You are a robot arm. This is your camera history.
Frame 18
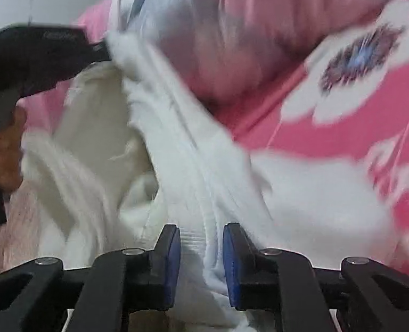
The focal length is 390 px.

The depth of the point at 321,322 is 66 mm.
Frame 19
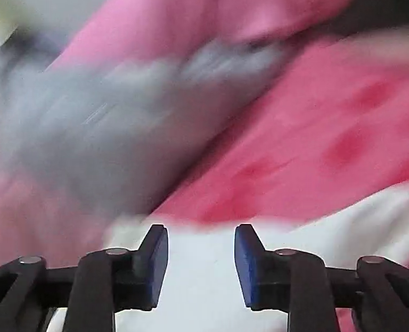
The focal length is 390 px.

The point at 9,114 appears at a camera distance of 501 mm.
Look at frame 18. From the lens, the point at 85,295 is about 76 mm away.
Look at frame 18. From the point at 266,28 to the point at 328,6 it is 99 mm.
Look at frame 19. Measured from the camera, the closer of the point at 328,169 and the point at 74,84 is the point at 328,169.
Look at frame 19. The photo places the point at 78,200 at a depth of 506 mm.
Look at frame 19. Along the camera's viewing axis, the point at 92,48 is 559 mm out.
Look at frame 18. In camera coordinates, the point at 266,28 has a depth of 539 mm.
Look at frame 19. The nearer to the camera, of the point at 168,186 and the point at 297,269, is the point at 297,269.
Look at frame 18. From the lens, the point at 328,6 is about 526 mm away.
